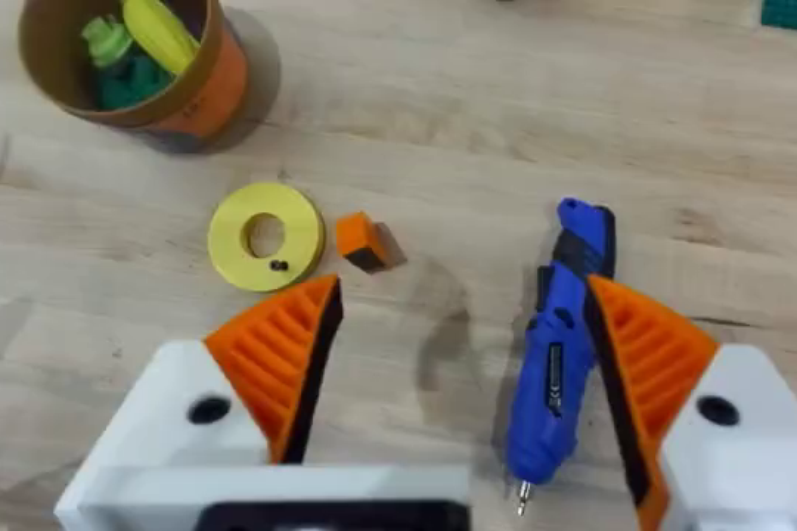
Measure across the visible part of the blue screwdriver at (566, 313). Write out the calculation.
Actual size ≈ 22.1 cm
Endpoints: (529, 499), (589, 205)
Size in pixels = √((589 - 529)² + (499 - 205)²) = 300 px
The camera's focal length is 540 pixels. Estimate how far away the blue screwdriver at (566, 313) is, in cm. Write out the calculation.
Depth = focal length · actual size / size in pixels = 540 · 22.1 / 300 = 39.8 cm
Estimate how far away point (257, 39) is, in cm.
47.1
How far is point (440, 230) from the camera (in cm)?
43.6
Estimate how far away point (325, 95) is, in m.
0.460
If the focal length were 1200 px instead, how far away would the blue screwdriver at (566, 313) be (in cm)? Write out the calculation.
Depth = focal length · actual size / size in pixels = 1200 · 22.1 / 300 = 88.4 cm
